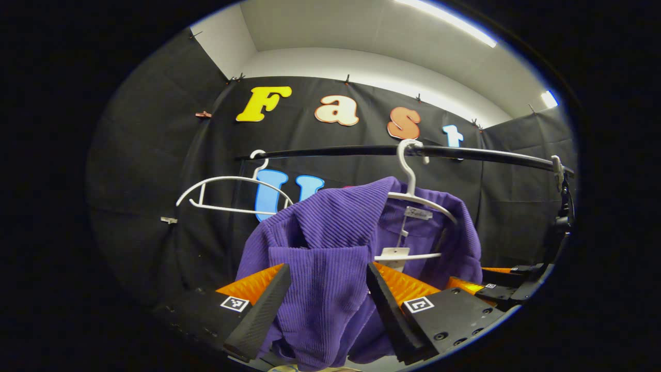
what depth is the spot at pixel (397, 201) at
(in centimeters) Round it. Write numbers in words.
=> Twenty-one centimetres
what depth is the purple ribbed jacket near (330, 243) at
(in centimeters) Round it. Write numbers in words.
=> Sixteen centimetres
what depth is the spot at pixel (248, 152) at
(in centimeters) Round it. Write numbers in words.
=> Seventy-four centimetres
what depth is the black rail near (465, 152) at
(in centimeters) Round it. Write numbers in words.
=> Sixteen centimetres
